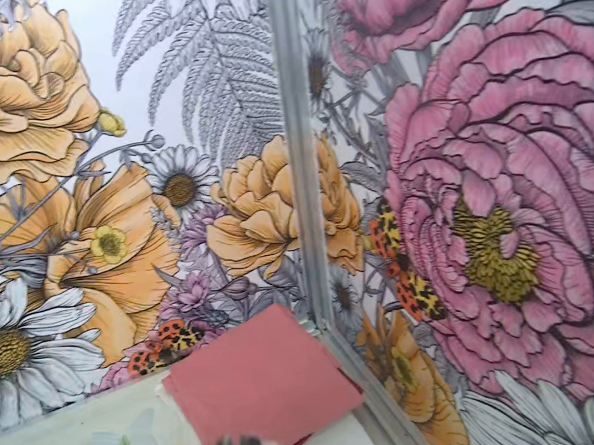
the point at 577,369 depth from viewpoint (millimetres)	370
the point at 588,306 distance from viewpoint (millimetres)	345
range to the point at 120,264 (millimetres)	660
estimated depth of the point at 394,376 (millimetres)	676
